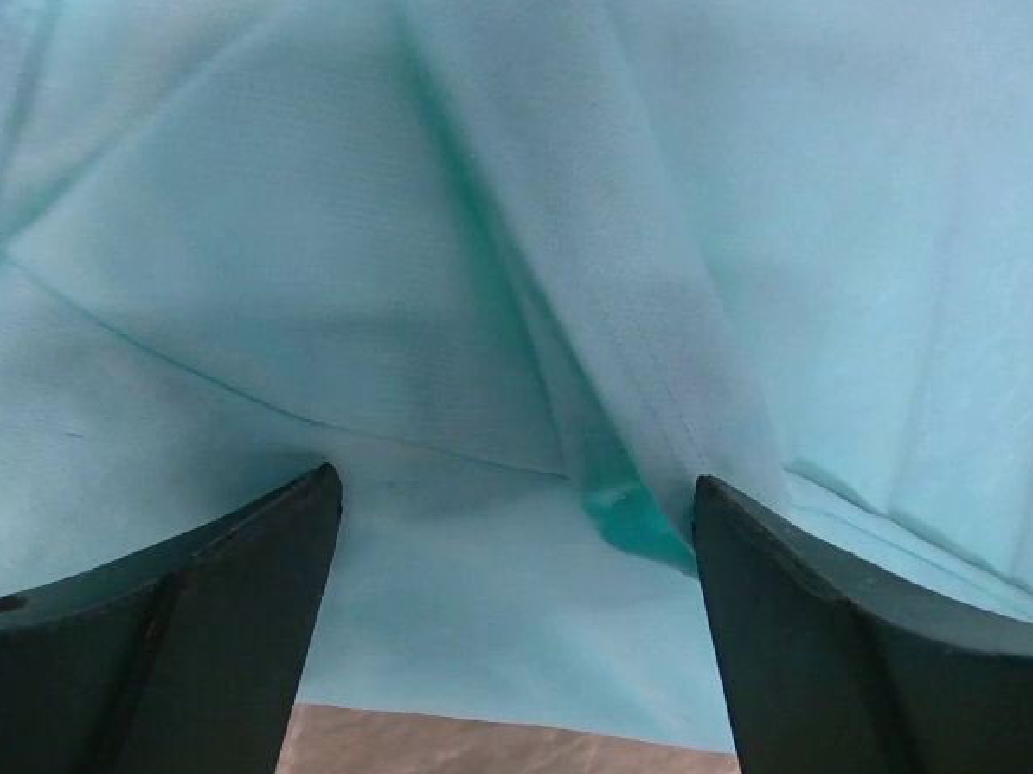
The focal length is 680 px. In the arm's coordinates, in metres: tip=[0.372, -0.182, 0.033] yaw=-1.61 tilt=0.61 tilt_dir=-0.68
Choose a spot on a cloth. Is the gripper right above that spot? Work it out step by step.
Cloth: pixel (537, 257)
Where the gripper would land: (487, 452)
Gap right in the picture ≈ 0.011 m
Gap up in the picture ≈ 0.047 m
Picture right, in the arm's axes = (cos(yaw), sin(yaw)) = (cos(-1.61), sin(-1.61)) = (-0.039, -0.999)
Picture up, in the arm's axes = (-sin(yaw), cos(yaw)) = (0.999, -0.039)
Move = gap right × picture right + gap up × picture up = 0.011 × (-0.039, -0.999) + 0.047 × (0.999, -0.039) = (0.047, -0.013) m
New position = tip + move = (0.372, -0.182) + (0.047, -0.013) = (0.419, -0.195) m
Distance to move = √(0.047² + (-0.013)²) = 0.049 m
Lined up (within 0.02 m)? 0.049 ≥ 0.02, so no
